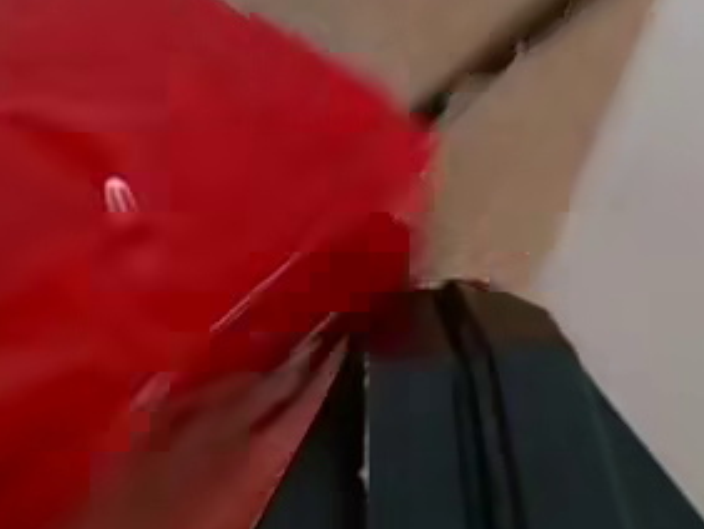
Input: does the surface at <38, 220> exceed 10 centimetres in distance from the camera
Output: nope
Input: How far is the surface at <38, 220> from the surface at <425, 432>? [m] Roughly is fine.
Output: approximately 0.03 metres
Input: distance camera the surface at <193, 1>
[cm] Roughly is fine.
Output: approximately 9 centimetres
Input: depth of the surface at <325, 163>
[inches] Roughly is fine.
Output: approximately 3 inches
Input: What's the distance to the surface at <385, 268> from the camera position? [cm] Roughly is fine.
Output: approximately 9 centimetres
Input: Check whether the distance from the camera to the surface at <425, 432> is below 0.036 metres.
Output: nope
